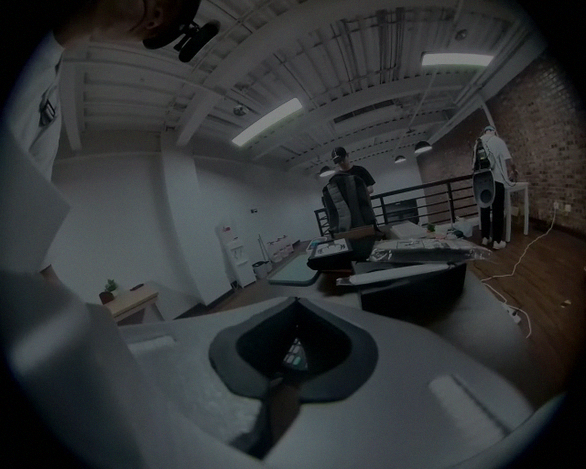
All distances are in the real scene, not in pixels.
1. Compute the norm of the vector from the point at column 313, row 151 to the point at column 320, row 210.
The 3D distance between the point at column 313, row 151 and the point at column 320, row 210 comes to 2.28 m.
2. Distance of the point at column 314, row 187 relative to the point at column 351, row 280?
From the point at column 351, row 280 to the point at column 314, row 187 it is 6.42 m.
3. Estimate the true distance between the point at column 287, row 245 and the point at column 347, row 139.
The point at column 287, row 245 and the point at column 347, row 139 are 3.53 m apart.
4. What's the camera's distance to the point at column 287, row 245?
The photo places the point at column 287, row 245 at a depth of 3.76 m.
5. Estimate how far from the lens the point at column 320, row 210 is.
The estimated depth of the point at column 320, row 210 from the camera is 3.11 m.
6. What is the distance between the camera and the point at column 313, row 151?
Judging by eye, the point at column 313, row 151 is 4.04 m from the camera.
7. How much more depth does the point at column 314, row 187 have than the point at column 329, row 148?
The difference in camera distance, the point at column 314, row 187 minus the point at column 329, row 148, is 2.47 m.
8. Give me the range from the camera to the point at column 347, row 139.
The distance from the camera to the point at column 347, row 139 is 3.48 m.
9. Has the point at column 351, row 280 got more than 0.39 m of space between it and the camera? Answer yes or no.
No.
